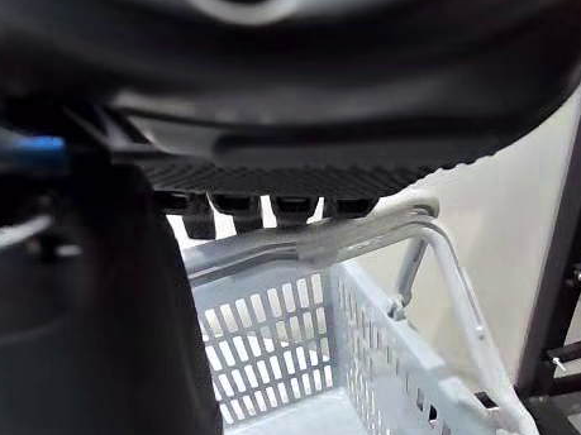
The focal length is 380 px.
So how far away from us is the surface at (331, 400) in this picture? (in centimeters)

Close to 41.3 centimeters.

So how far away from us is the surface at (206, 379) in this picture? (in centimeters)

Close to 8.6 centimeters.

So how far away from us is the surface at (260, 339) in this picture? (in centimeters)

Close to 41.1 centimeters.

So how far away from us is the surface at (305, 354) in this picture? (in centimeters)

Close to 40.5 centimeters.

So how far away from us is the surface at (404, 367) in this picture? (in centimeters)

Close to 27.3 centimeters.

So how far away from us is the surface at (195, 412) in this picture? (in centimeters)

Close to 7.8 centimeters.

